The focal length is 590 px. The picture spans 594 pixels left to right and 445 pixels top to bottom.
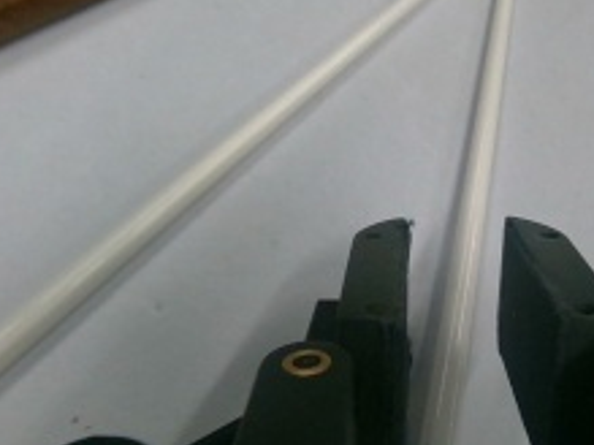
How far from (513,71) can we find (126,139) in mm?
101

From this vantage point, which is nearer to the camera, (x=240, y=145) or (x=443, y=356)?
(x=443, y=356)

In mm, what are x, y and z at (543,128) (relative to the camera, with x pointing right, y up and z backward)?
(65, 25, -147)

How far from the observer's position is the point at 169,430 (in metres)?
0.113

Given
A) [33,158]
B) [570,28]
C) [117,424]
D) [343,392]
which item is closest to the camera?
[343,392]

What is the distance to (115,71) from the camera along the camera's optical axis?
0.152 meters

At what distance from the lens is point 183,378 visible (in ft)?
0.385

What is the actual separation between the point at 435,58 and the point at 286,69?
40 millimetres

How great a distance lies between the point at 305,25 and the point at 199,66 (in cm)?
3.1

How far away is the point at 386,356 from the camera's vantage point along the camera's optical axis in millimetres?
72

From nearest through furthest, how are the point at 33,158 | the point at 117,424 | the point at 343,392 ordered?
the point at 343,392, the point at 117,424, the point at 33,158

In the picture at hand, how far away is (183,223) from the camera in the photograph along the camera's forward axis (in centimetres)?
13.3

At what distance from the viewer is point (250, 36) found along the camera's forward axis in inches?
6.25

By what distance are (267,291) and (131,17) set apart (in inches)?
3.28

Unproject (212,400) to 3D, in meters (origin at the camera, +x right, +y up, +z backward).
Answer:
(-0.015, -0.034, -0.115)

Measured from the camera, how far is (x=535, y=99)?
0.152 m

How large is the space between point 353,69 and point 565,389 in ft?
0.351

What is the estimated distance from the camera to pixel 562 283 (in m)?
0.074

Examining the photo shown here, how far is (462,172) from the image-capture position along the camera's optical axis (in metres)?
0.140

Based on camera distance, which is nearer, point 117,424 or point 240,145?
point 117,424

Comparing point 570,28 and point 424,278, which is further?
point 570,28

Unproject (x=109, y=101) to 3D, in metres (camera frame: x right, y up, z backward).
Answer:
(-0.043, 0.028, -0.148)
